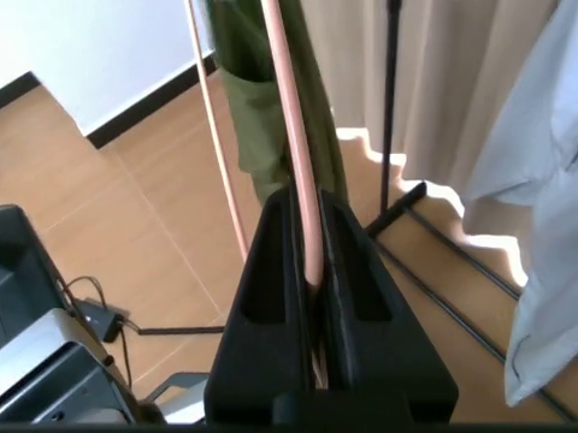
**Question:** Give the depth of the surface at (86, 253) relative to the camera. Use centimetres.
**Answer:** 150cm

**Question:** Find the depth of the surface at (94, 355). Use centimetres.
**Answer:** 40cm

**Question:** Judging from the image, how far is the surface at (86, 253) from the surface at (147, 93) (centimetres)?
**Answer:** 85cm

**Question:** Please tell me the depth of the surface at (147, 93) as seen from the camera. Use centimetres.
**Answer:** 188cm

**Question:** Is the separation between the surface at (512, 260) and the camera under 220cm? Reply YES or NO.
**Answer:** YES

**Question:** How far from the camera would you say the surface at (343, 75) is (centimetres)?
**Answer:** 116cm

